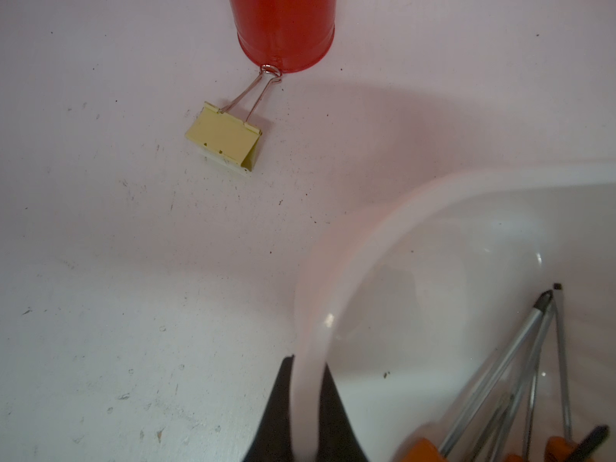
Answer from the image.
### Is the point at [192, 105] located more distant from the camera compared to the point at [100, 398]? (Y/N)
Y

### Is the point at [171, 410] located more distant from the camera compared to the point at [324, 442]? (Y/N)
Y

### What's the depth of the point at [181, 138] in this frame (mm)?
217

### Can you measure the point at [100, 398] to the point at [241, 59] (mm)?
276

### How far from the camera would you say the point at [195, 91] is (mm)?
226

